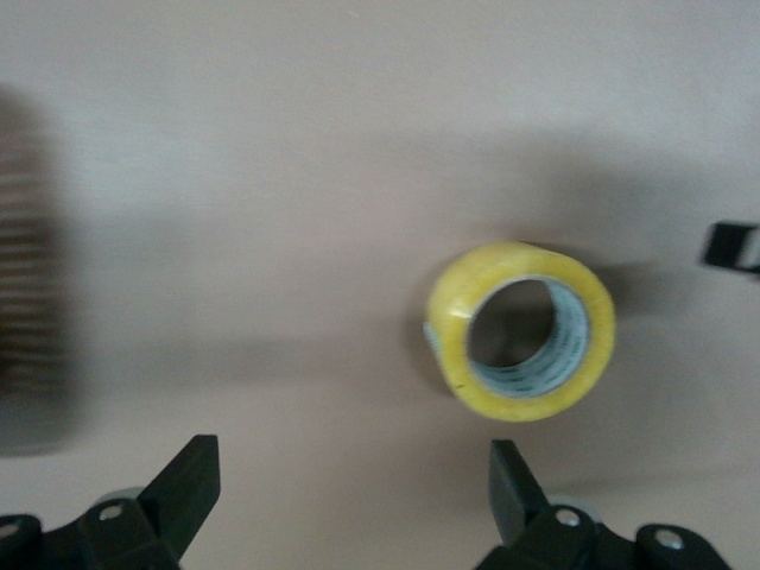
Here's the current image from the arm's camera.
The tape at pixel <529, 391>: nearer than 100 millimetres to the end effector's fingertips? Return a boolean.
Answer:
False
